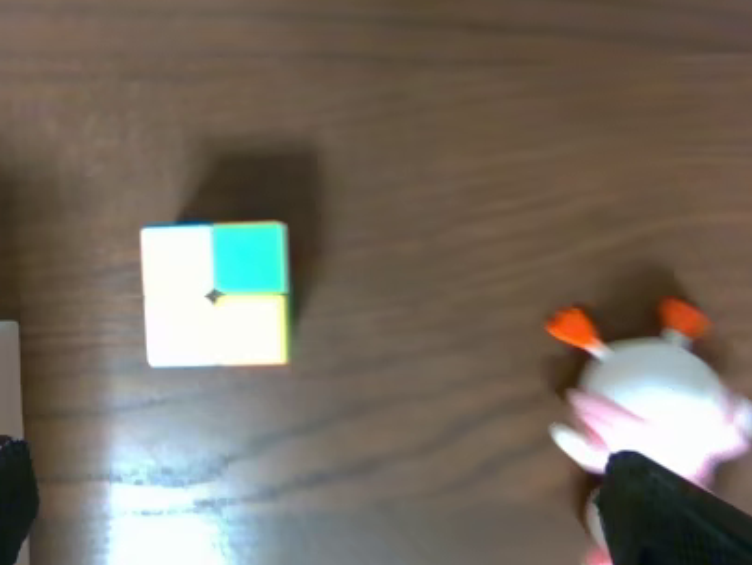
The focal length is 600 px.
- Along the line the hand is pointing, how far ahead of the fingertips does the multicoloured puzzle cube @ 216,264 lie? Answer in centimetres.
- 12.2 centimetres
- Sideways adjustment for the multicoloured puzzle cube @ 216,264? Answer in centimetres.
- 3.4 centimetres to the left
